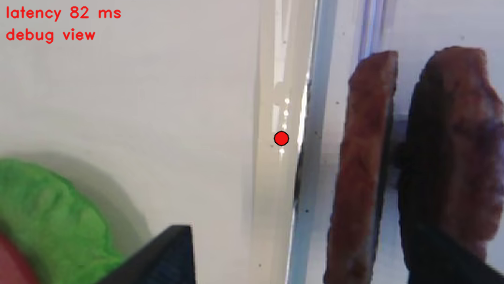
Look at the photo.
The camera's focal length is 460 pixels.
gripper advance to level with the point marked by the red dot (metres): 0.104
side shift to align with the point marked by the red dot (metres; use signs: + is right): -0.009
